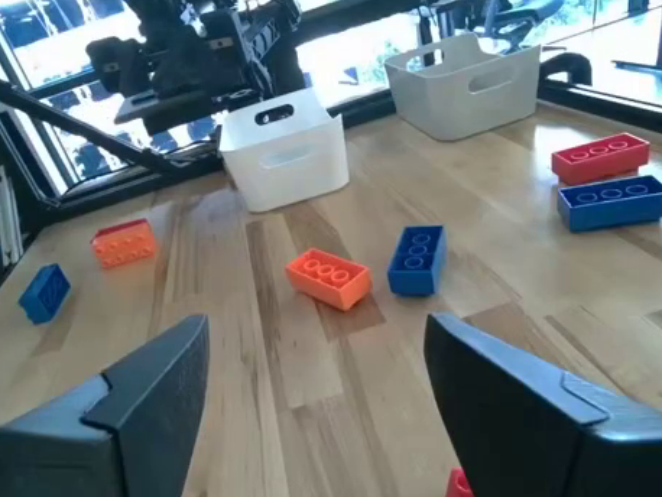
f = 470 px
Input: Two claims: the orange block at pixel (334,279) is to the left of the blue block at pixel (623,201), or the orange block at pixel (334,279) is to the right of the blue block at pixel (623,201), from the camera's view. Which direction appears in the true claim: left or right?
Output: Left
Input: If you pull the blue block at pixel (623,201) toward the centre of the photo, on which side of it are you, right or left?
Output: Left
